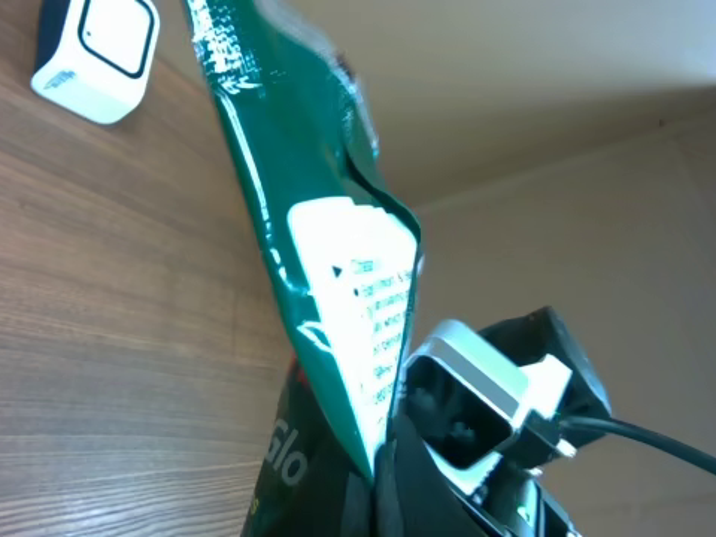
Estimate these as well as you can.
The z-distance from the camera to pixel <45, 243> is 0.441 m.
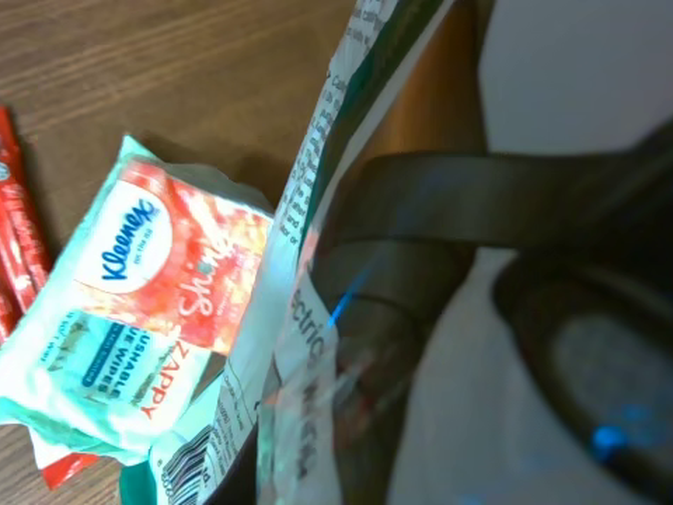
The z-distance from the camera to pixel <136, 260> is 0.160 m.
